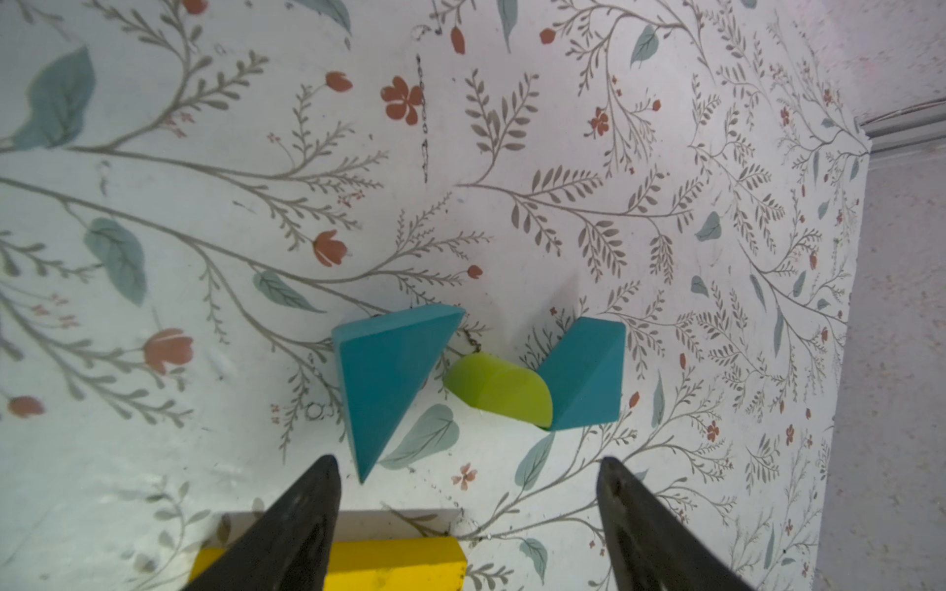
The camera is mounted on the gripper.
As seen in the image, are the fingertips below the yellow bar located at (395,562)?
No.
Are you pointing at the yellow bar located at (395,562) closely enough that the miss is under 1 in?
No
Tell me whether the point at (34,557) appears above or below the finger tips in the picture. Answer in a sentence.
The point at (34,557) appears below the finger tips in the picture.
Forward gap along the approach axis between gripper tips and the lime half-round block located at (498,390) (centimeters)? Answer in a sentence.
The fingertips would draw even with the lime half-round block located at (498,390) after a forward move of 2.6 cm.
